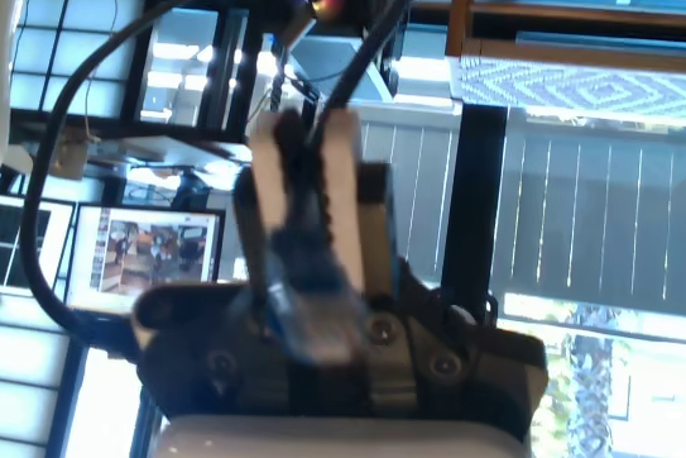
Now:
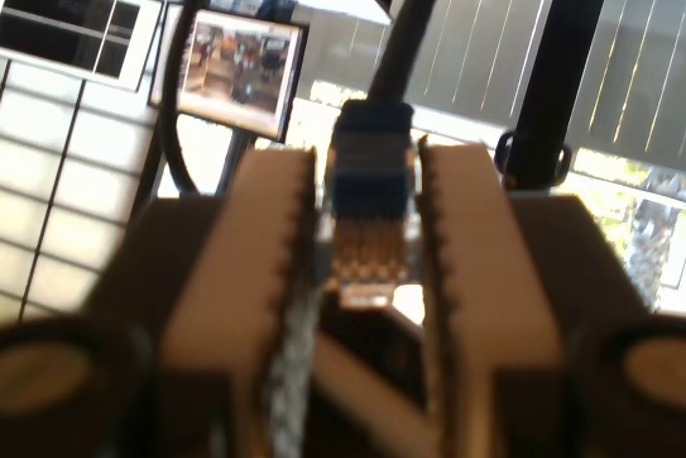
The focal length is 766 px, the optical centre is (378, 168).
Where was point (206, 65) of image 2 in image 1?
[122, 262]
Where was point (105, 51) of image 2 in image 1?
[16, 261]
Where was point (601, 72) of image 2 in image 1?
[514, 216]
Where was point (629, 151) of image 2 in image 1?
[553, 288]
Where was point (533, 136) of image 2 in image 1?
[458, 291]
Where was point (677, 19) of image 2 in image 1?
[574, 161]
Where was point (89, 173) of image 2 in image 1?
[4, 392]
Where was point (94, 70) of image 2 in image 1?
[5, 282]
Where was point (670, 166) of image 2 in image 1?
[593, 301]
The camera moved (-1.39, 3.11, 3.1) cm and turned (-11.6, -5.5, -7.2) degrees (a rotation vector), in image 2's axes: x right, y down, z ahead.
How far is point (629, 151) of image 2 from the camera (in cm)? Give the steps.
In image 1: (553, 288)
Lens distortion: small
With the camera's turn undone = (553, 288) rotated by (11.6, 5.5, 7.2) degrees = (622, 159)
Shift in y = 159 - 151 = 8 px, too small to triangulate
Estimated depth ≈ 293.6 cm
